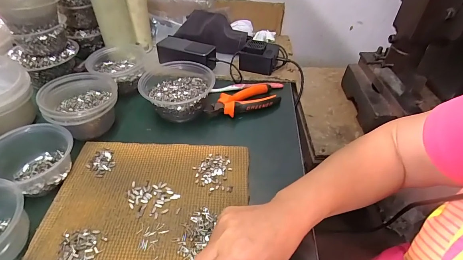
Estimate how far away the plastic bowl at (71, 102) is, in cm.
47.5
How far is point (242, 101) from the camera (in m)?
0.530
